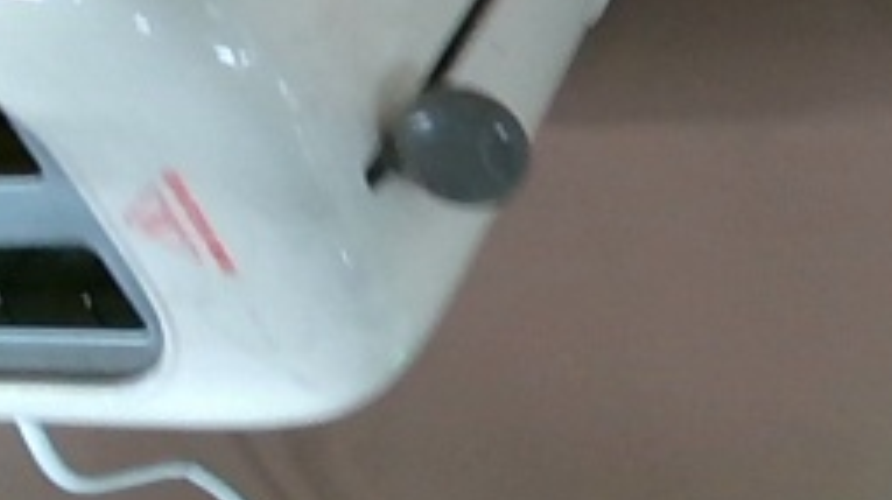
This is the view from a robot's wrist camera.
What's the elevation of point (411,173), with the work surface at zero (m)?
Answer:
0.145 m
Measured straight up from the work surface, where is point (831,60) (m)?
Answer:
0.000 m
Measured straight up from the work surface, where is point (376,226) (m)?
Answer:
0.151 m
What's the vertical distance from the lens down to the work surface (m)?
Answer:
0.305 m
